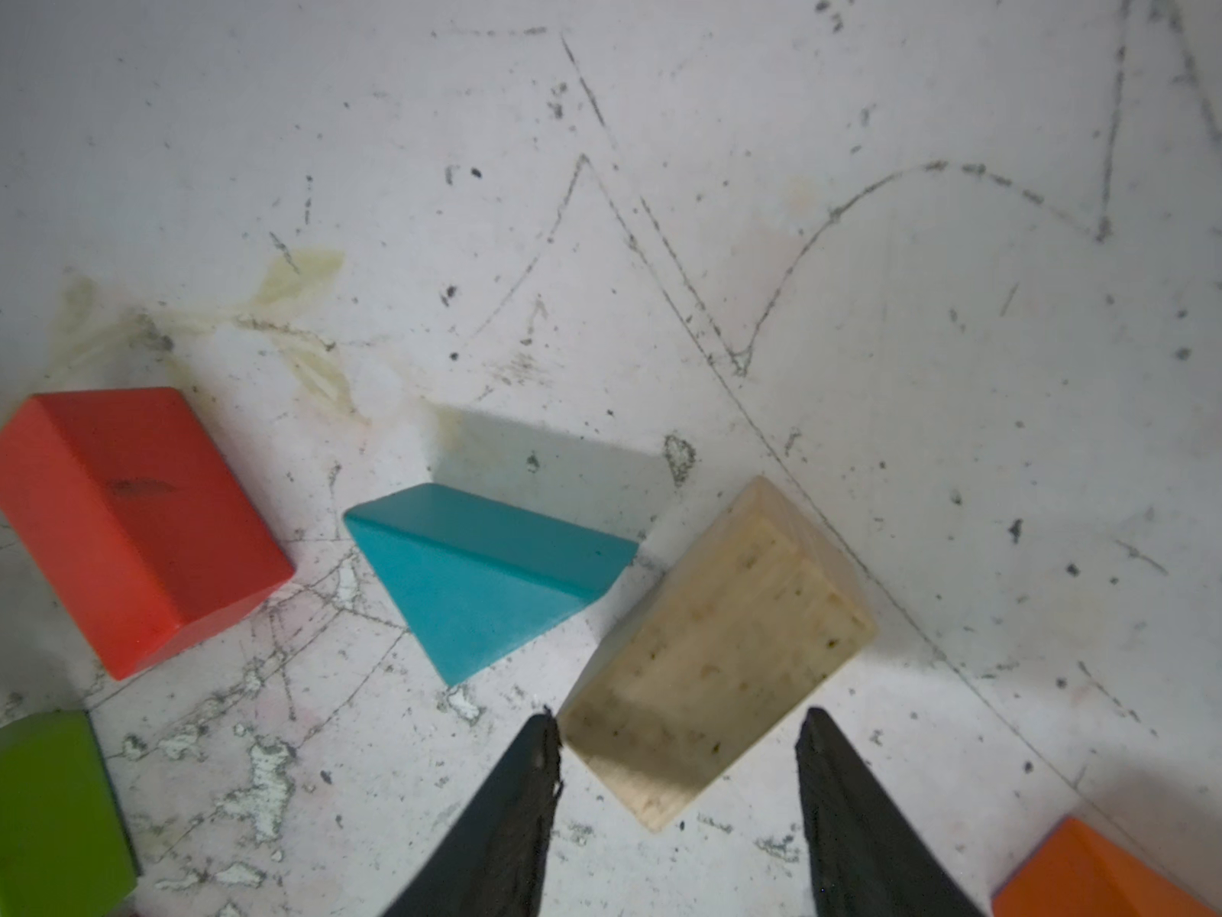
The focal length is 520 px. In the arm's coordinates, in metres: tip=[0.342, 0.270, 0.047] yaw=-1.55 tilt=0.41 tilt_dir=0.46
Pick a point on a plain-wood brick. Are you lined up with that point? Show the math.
Plain-wood brick: pixel (719, 647)
Where the gripper would land: (676, 736)
Offset right in the picture ≈ 0.007 m
Offset up in the picture ≈ 0.018 m
Picture right, in the arm's axes = (cos(yaw), sin(yaw)) = (cos(-1.55), sin(-1.55)) = (0.021, -1.000)
Picture up, in the arm's axes = (-sin(yaw), cos(yaw)) = (1.000, 0.021)
Move = offset right · picture right + offset up · picture up = 0.007 · (0.021, -1.000) + 0.018 · (1.000, 0.021) = (0.018, -0.007) m
Target = tip + move = (0.342, 0.270) + (0.018, -0.007) = (0.360, 0.263) m
Length of the move = √(0.018² + (-0.007)²) = 0.019 m
Lined up (within 0.02 m)? 0.019 < 0.02, so yes
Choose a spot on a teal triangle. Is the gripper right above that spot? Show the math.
Teal triangle: pixel (485, 580)
Where the gripper would land: (676, 736)
Offset right in the picture ≈ -0.037 m
Offset up in the picture ≈ 0.027 m
Picture right, in the arm's axes = (cos(yaw), sin(yaw)) = (cos(-1.55), sin(-1.55)) = (0.021, -1.000)
Picture up, in the arm's axes = (-sin(yaw), cos(yaw)) = (1.000, 0.021)
Move = offset right · picture right + offset up · picture up = -0.037 · (0.021, -1.000) + 0.027 · (1.000, 0.021) = (0.026, 0.038) m
Target = tip + move = (0.342, 0.270) + (0.026, 0.038) = (0.368, 0.308) m
Length of the move = √(0.026² + 0.038²) = 0.046 m
Lined up (within 0.02 m)? 0.046 ≥ 0.02, so no
